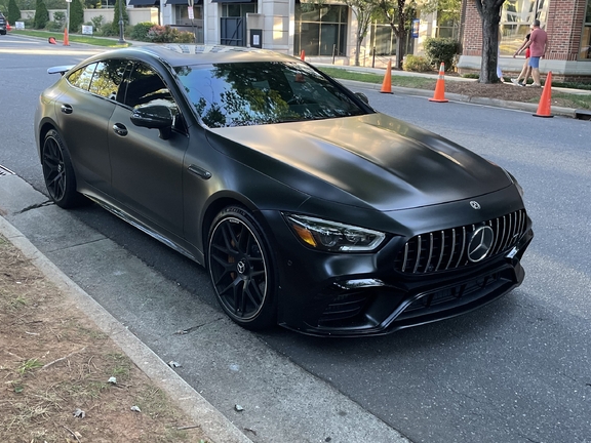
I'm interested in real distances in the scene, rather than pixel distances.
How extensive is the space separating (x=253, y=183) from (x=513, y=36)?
838 inches

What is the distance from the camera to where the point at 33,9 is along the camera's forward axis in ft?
231

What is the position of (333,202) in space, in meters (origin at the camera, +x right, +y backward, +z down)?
(0.21, -3.44, -0.10)

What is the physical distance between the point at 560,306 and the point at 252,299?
7.01 feet

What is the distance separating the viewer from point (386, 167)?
3.82m

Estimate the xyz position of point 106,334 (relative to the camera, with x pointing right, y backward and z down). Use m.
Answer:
(-1.09, -3.58, 0.65)

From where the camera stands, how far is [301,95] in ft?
16.4

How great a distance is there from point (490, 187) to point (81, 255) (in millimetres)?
3232

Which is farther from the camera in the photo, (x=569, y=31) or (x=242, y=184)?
(x=569, y=31)

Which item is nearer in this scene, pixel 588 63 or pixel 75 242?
pixel 75 242

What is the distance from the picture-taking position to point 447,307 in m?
3.61

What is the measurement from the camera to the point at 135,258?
16.7 ft

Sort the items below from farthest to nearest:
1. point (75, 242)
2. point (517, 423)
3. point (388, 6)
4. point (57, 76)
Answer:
1. point (388, 6)
2. point (57, 76)
3. point (75, 242)
4. point (517, 423)

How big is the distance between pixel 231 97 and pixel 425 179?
1.66m

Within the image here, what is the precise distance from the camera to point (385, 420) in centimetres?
309

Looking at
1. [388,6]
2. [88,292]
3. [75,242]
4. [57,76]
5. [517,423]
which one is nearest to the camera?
[517,423]

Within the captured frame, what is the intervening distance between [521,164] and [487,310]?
4631 millimetres

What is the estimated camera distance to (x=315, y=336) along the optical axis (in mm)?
3794

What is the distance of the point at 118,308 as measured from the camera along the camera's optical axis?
4233 mm

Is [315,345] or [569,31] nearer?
[315,345]

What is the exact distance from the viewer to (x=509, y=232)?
3846mm

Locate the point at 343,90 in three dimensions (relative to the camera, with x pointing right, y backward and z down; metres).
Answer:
(0.41, -5.42, -1.13)

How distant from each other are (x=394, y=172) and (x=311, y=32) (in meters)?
30.4
